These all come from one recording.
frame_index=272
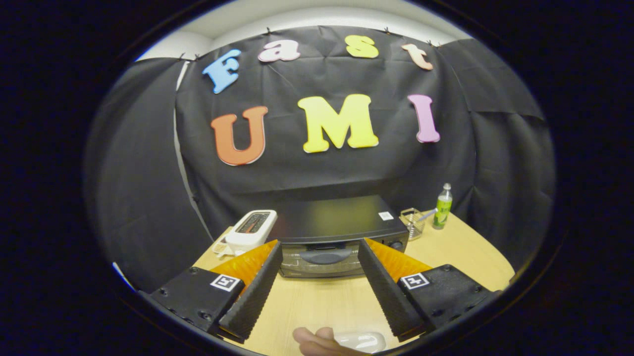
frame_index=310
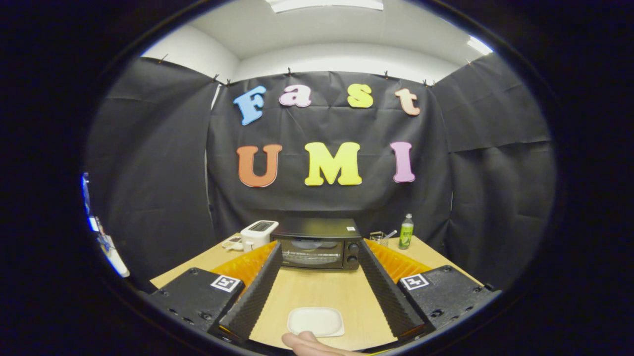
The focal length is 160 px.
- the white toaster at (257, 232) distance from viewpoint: 55.1 cm.
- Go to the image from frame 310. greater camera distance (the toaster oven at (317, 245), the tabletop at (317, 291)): The toaster oven.
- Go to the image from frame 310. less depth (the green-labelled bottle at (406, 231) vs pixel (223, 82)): The green-labelled bottle at (406, 231).
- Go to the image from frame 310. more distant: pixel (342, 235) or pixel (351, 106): Pixel (351, 106).
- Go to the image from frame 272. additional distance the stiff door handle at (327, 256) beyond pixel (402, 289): 22.5 cm.
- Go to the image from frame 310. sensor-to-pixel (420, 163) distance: 91.4 cm.
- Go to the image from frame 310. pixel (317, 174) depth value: 93.2 cm.
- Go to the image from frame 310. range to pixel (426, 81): 89.1 cm.
